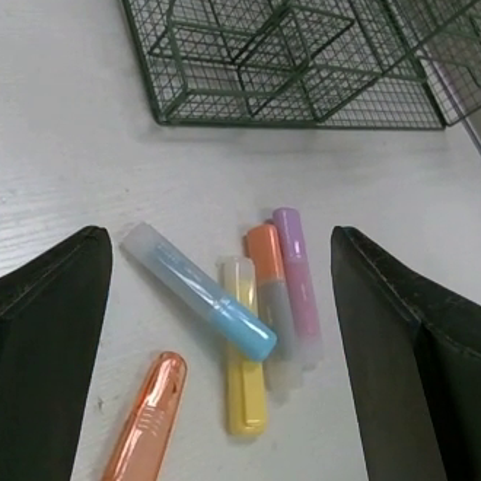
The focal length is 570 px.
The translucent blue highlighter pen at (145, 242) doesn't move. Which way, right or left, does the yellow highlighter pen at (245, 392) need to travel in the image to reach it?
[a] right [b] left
b
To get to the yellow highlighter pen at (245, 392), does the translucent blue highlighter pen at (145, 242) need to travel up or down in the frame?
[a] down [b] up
a
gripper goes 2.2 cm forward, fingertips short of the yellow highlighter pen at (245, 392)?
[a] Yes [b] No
a
